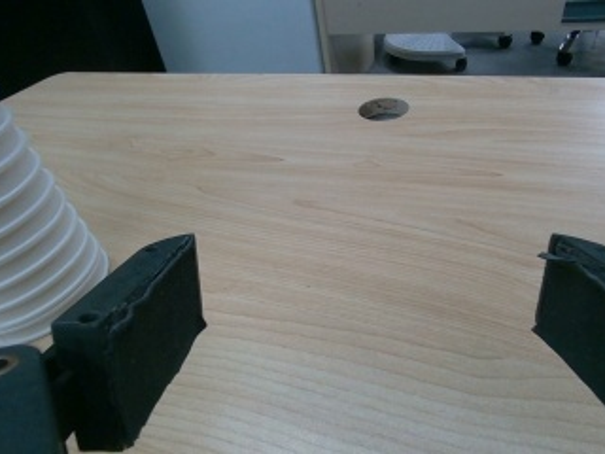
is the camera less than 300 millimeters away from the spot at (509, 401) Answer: Yes
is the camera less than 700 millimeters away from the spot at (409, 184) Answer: Yes
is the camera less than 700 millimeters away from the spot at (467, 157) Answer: Yes
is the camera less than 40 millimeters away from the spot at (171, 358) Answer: No
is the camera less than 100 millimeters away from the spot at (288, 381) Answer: No
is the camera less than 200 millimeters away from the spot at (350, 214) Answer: No
